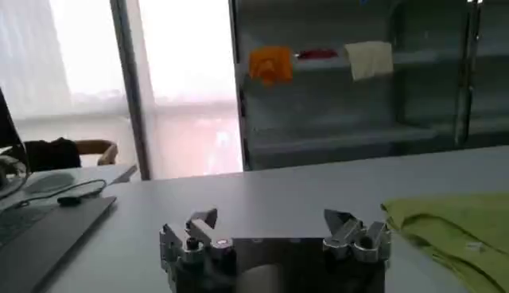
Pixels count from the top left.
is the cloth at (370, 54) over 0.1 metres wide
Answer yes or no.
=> Yes.
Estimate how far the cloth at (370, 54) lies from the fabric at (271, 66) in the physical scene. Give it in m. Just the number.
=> 0.442
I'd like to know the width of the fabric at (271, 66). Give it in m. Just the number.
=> 0.183
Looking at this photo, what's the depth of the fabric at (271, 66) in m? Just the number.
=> 1.101
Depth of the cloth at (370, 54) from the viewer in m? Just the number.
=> 1.142
